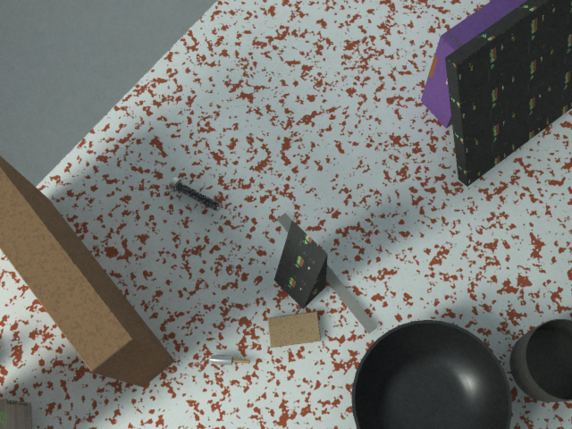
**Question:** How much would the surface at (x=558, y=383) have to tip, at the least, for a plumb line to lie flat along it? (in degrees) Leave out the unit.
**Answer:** 90

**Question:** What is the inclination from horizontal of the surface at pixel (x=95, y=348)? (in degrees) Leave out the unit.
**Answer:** 0

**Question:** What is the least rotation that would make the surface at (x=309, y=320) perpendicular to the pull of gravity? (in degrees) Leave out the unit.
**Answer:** 0

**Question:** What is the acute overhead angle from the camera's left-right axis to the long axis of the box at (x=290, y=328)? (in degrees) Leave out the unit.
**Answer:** 7

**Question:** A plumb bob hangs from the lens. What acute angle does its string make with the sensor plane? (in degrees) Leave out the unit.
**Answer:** 72

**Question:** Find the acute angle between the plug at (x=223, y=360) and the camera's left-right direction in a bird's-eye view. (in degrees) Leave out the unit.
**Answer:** 5

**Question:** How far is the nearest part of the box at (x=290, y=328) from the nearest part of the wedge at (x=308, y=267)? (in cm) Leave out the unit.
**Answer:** 0.5

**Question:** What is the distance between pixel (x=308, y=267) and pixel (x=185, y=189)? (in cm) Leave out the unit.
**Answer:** 18.7

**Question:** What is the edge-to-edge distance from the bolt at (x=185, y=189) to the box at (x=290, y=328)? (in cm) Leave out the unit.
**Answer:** 12.9

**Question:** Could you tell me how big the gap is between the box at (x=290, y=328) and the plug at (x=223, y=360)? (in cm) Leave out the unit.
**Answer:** 2.5

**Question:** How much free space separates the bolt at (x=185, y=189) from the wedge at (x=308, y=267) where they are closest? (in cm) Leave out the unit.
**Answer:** 9.7

